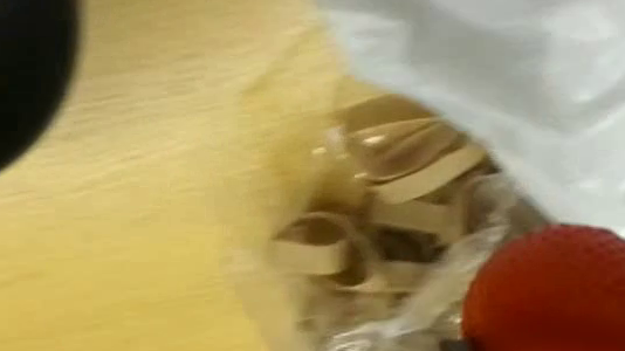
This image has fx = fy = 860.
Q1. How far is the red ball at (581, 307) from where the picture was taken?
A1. Estimated at 14.6 centimetres.

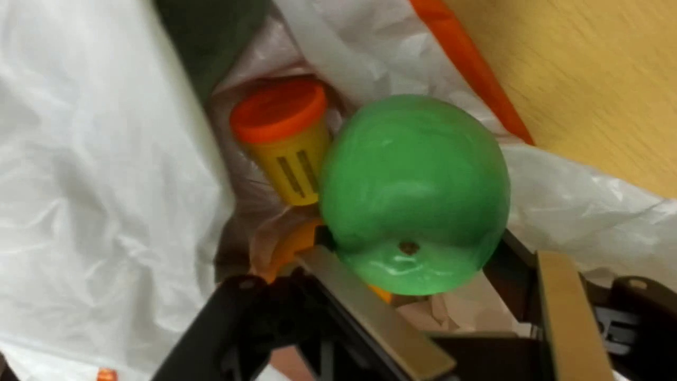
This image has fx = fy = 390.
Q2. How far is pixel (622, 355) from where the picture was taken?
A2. Estimated at 11.5 centimetres.

